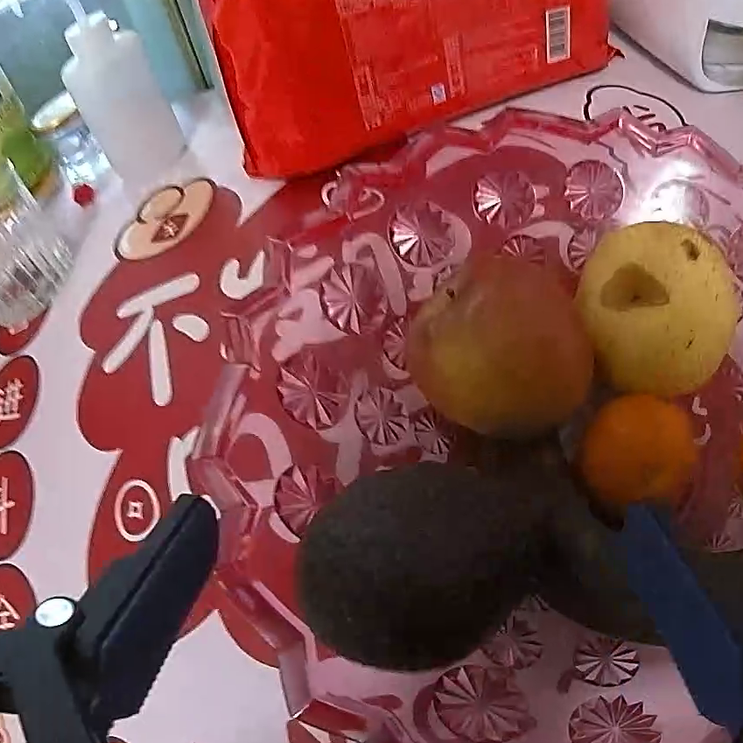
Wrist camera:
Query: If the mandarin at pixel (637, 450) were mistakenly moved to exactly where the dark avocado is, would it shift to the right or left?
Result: Left.
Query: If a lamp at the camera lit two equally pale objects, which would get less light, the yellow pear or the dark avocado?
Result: The yellow pear.
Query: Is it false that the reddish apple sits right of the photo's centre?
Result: No.
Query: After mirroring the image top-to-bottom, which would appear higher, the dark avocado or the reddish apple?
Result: The dark avocado.
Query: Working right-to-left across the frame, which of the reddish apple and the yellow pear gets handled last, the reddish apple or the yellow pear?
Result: The reddish apple.
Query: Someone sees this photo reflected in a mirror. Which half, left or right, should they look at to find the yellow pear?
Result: Left.
